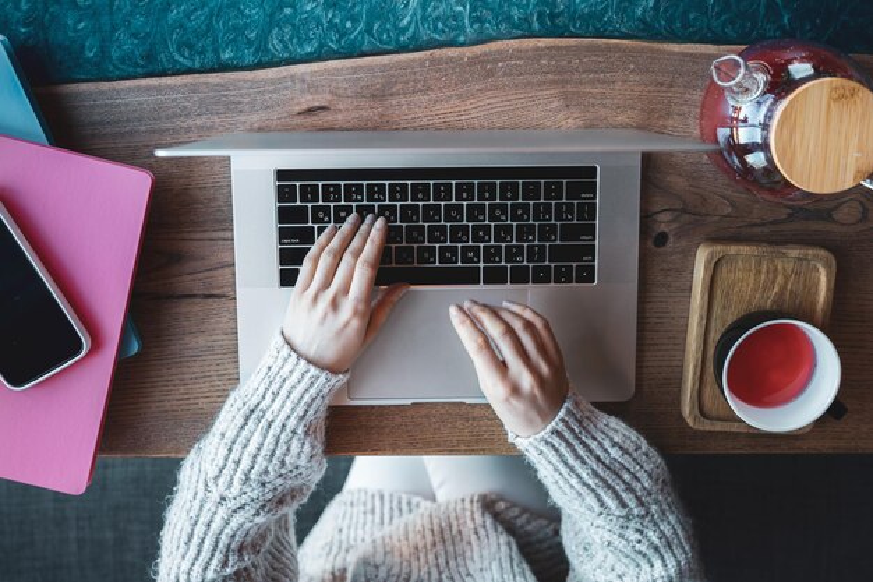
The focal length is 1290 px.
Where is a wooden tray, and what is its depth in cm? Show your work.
Pixel: (738, 297)
Opposite edges: (682, 415), (791, 246)
Apparent size = √((791 − 682)² + (415 − 246)²) = 201 px
Actual size ≈ 16.9 cm
Depth = focal length × actual size / apparent size = 1290 × 16.9 / 201 = 108.5 cm
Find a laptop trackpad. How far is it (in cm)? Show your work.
Pixel: (423, 351)
Opposite edges: (353, 399), (525, 289)
Apparent size = √((525 − 353)² + (399 − 289)²) = 204 px
Actual size ≈ 17.2 cm
Depth = focal length × actual size / apparent size = 1290 × 17.2 / 204 = 108.8 cm
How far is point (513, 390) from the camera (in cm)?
105.0
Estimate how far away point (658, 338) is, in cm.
110.8
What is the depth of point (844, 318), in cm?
111.0
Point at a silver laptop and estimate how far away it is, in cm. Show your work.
Pixel: (449, 243)
Opposite edges: (156, 151), (633, 260)
Apparent size = √((633 − 156)² + (260 − 151)²) = 489 px
Actual size ≈ 40.7 cm
Depth = focal length × actual size / apparent size = 1290 × 40.7 / 489 = 107.4 cm
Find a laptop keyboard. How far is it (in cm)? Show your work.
Pixel: (452, 222)
Opposite edges: (276, 214), (594, 230)
Apparent size = √((594 − 276)² + (230 − 214)²) = 318 px
Actual size ≈ 26.4 cm
Depth = focal length × actual size / apparent size = 1290 × 26.4 / 318 = 107.1 cm
